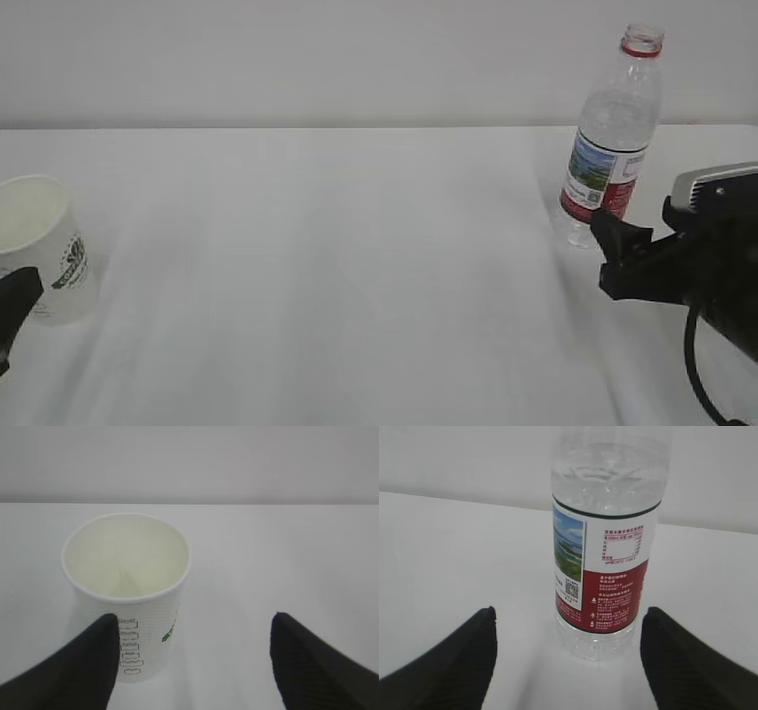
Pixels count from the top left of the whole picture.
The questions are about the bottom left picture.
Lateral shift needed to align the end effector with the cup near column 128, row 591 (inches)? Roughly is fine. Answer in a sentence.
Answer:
The TCP must translate sideways to align with the cup near column 128, row 591, by 2 in left.
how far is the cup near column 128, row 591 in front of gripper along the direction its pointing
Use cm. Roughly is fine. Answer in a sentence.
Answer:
Measured along the approach axis, the fingertips are short of the cup near column 128, row 591 by 13 cm.
